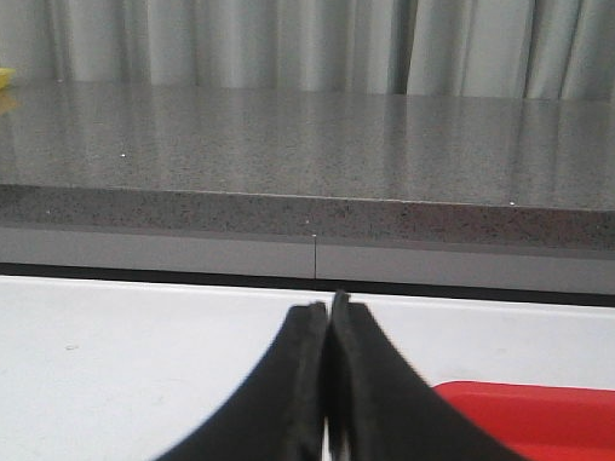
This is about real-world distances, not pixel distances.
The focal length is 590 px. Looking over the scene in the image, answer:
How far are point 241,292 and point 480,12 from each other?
0.764 meters

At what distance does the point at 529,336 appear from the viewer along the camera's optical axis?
50.8cm

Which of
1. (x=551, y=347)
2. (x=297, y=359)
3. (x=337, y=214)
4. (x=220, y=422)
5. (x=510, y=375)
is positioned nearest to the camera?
(x=220, y=422)

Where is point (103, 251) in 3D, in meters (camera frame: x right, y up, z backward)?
(-0.200, -0.020, -0.593)

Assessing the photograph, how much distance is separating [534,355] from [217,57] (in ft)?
2.805

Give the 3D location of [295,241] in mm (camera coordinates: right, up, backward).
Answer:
(-11, -10, -568)

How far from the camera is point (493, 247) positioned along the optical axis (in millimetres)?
545

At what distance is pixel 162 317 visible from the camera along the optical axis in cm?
53.3

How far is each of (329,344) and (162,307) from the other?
0.458m

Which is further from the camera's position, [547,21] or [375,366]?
[547,21]

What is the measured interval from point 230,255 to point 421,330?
19.6cm

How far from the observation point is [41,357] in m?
0.477

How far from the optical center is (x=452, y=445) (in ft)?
0.230

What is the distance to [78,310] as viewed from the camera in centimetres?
54.4

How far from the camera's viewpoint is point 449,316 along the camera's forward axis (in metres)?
0.539

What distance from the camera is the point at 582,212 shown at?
519mm

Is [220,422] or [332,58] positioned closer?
[220,422]

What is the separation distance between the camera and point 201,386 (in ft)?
1.456

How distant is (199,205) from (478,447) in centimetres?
50.5

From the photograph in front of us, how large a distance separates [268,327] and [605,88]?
92.7 centimetres

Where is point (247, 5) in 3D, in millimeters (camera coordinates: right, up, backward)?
(-110, 412, -1078)

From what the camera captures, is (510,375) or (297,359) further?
(510,375)

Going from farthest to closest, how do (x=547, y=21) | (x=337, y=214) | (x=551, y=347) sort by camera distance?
(x=547, y=21) > (x=337, y=214) > (x=551, y=347)
